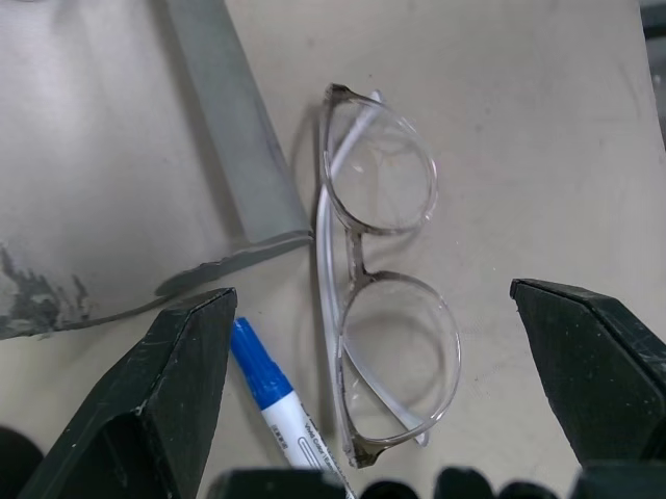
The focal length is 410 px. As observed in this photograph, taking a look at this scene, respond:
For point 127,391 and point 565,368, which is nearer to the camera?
point 127,391

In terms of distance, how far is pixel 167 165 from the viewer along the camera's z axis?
0.143m

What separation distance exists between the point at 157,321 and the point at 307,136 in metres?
0.091

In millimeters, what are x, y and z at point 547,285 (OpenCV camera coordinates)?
(49, 8, 93)

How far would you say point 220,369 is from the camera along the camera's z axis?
3.49 inches

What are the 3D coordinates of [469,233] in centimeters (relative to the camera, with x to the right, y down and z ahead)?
(4.8, -0.7, 14.4)

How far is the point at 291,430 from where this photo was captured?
127 mm

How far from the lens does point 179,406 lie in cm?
6.8

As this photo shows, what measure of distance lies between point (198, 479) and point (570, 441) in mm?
73

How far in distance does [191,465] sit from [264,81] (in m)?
0.124

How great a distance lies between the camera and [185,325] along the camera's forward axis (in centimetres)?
7.4

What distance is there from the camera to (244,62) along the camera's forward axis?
14.7cm

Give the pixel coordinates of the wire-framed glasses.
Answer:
[379,281]

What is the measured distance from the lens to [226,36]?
14.8cm

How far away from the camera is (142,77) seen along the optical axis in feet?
0.485

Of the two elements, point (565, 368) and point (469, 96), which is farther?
point (469, 96)

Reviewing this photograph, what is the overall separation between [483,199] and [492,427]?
0.078 meters
